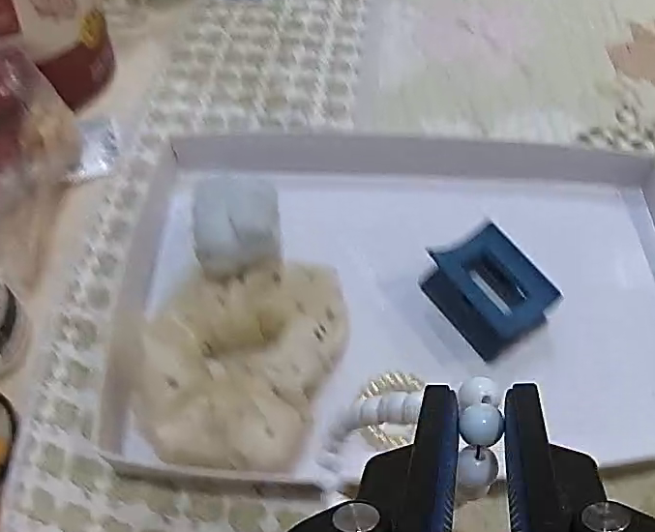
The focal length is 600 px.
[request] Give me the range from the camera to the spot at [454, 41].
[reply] roughly 0.484 m
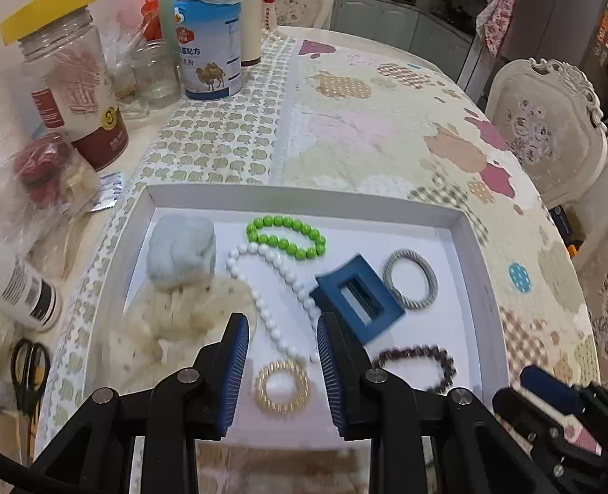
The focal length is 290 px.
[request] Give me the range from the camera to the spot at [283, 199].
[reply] roughly 0.274 m
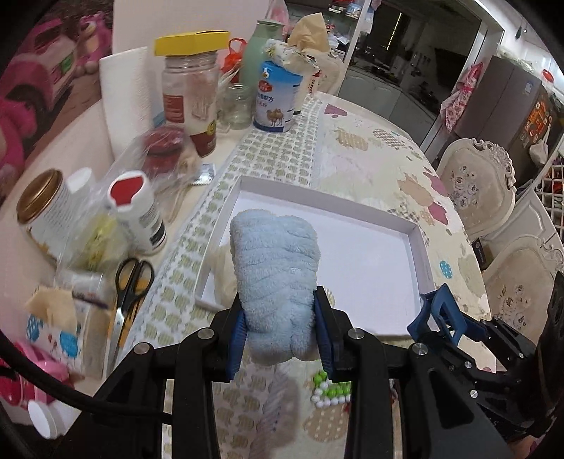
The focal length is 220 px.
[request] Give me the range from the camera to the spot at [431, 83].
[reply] roughly 2.020 m
